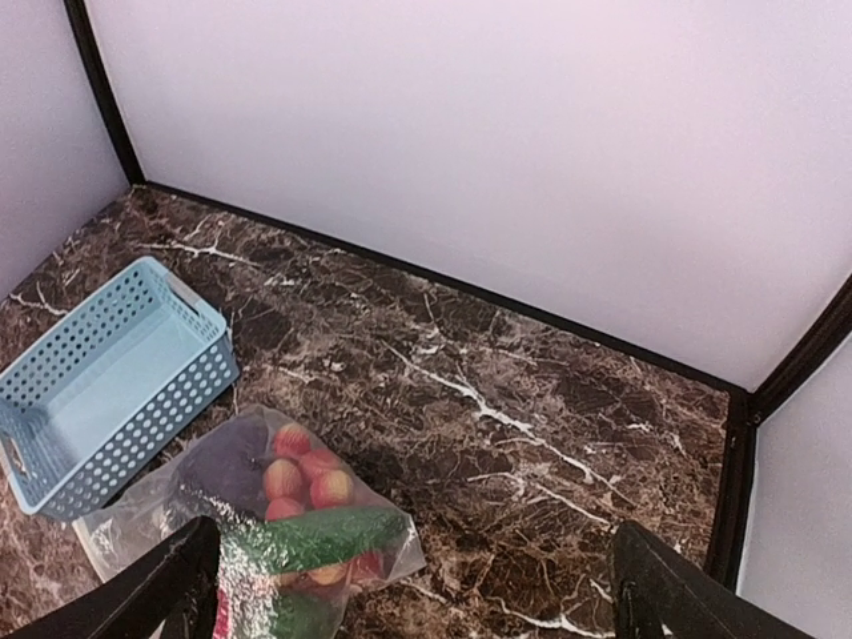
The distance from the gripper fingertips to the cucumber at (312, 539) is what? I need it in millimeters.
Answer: 224 mm.
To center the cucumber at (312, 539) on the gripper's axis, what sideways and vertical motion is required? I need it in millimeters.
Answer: 70 mm to the left / 170 mm down.
